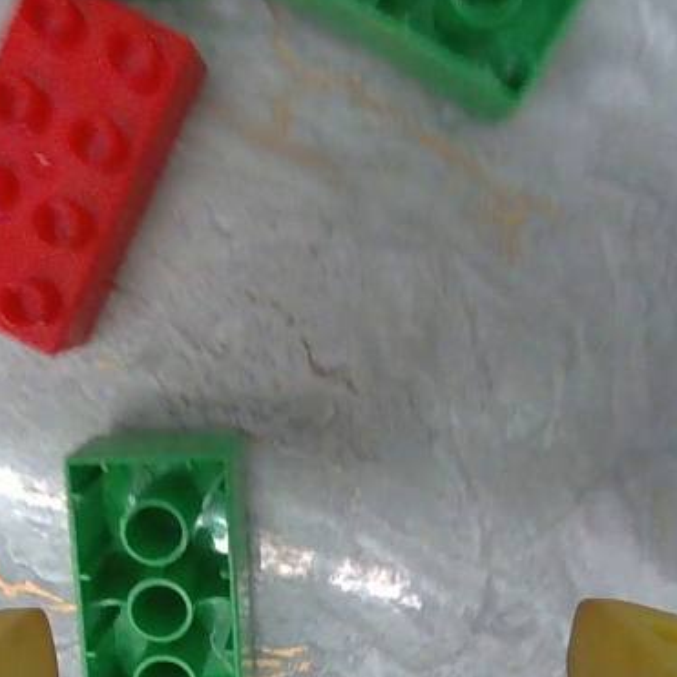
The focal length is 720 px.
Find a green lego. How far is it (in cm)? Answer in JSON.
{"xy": [154, 497], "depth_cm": 13.6}
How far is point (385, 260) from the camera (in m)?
0.15
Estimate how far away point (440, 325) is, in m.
0.15
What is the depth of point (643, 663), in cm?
7.5
